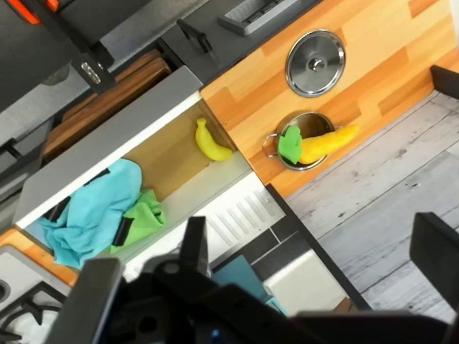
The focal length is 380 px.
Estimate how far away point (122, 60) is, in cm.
98.4
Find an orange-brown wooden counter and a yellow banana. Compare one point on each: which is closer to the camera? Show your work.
Orange-brown wooden counter: at (381, 46), depth ~ 59.9 cm
Yellow banana: at (212, 141), depth ~ 67.9 cm
Depths: 59.9 < 67.9
Closer to the camera: orange-brown wooden counter
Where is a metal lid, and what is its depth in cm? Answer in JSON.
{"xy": [315, 63], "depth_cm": 57.3}
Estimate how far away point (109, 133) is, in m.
0.616
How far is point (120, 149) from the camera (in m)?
0.551
